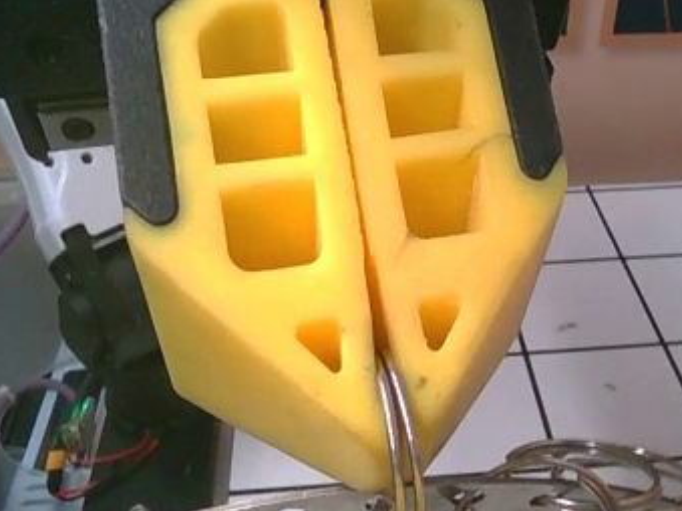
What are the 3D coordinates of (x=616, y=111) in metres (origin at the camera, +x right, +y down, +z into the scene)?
(0.262, -0.136, 0.742)

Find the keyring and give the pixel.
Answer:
(399,439)

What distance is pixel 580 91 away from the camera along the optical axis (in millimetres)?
731

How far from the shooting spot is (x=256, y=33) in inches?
3.96

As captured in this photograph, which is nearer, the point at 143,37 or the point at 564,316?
the point at 143,37

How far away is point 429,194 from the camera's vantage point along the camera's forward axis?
0.316 feet

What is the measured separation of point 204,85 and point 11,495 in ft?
1.484

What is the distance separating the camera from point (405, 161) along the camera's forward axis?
0.093 meters

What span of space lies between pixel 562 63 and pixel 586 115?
0.192 ft

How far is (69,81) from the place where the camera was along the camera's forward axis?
5.42 inches

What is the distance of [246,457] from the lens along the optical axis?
1.599 ft

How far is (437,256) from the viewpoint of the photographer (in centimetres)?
8.9

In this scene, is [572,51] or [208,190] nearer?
[208,190]

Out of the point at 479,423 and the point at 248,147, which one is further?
the point at 479,423

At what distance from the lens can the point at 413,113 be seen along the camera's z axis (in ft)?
0.326

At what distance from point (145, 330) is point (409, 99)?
1.141 feet

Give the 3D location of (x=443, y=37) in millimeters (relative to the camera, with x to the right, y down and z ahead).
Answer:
(13, -28, 102)
